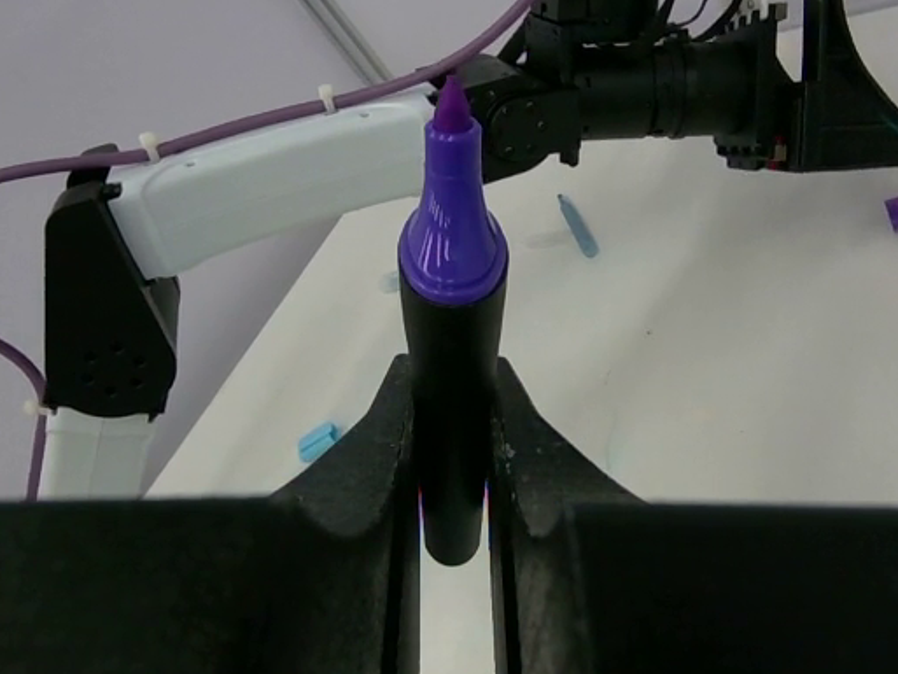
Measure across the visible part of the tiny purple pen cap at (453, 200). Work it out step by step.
Actual size ≈ 3.0 cm
Edge pixels: (453, 77), (453, 305)
Size in the image = 305 - 77 = 228 px
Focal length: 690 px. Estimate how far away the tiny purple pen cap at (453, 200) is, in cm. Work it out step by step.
Distance from the camera = focal length × actual size / size in the image = 690 × 3.0 / 228 = 9.1 cm
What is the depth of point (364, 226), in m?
0.89
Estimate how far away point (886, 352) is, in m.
0.40
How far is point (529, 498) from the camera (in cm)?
7.6
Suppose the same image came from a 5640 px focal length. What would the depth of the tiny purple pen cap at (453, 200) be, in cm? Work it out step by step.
Distance from the camera = focal length × actual size / size in the image = 5640 × 3.0 / 228 = 74.2 cm
